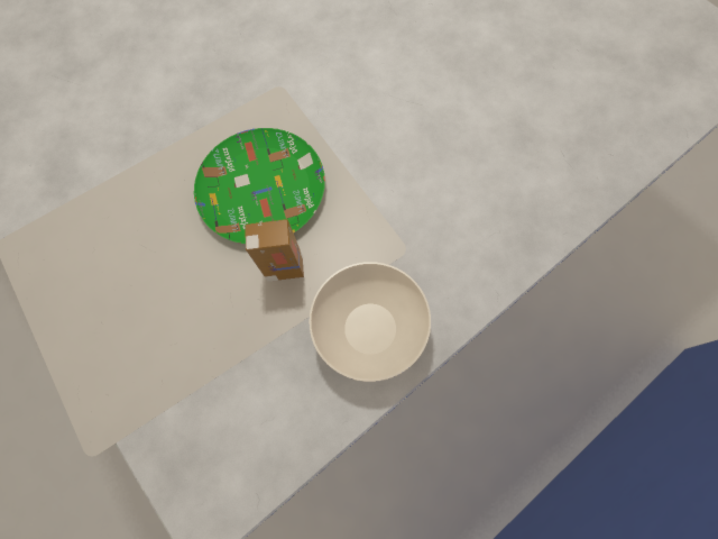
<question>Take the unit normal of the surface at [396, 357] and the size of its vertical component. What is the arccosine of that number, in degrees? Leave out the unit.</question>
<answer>42</answer>
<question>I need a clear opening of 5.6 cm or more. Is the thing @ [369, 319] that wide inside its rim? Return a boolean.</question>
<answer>true</answer>
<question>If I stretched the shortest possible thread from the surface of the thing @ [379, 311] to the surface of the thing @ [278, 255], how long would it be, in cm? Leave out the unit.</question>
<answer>3.4</answer>
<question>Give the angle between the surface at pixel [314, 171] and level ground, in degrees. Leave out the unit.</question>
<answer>32</answer>
